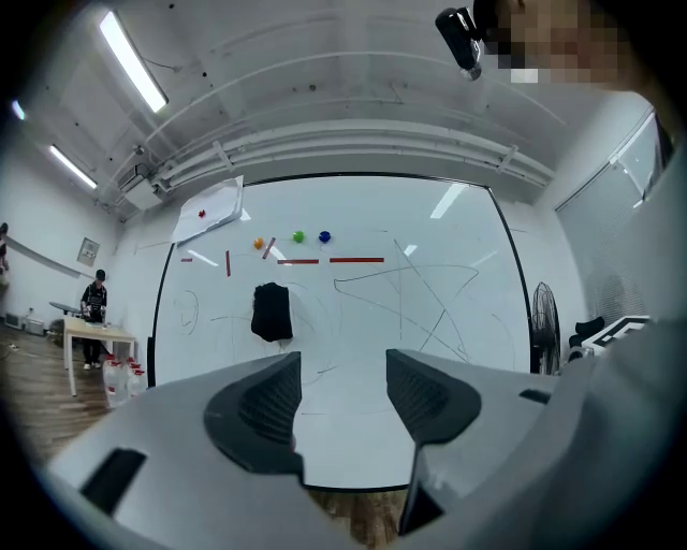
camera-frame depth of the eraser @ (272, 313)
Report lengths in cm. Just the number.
30.1
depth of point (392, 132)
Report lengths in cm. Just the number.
113.6
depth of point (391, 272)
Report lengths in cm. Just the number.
37.2
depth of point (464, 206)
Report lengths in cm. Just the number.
43.1
